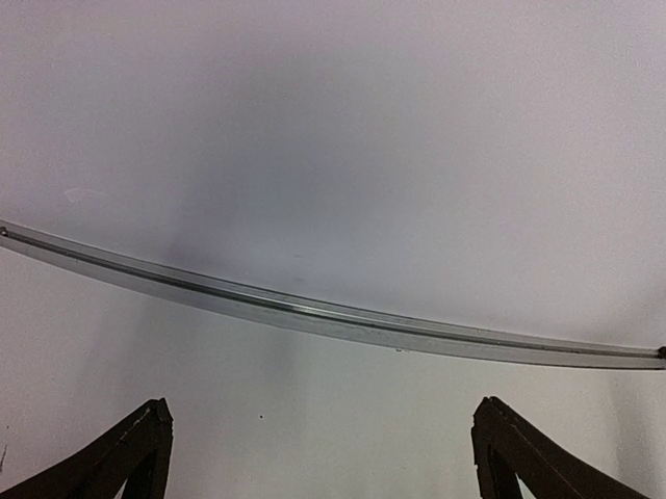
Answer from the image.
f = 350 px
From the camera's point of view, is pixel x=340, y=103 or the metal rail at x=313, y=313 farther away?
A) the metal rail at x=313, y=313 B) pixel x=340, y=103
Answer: A
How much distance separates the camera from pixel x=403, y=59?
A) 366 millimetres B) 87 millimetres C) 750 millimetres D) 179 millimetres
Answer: D
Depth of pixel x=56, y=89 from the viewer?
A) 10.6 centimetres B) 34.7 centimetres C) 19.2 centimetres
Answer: C
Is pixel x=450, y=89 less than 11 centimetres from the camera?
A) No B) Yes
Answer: A
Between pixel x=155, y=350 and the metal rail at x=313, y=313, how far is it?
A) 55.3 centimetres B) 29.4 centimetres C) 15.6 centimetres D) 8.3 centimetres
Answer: C
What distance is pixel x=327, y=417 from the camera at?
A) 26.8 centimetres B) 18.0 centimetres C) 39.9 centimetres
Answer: A
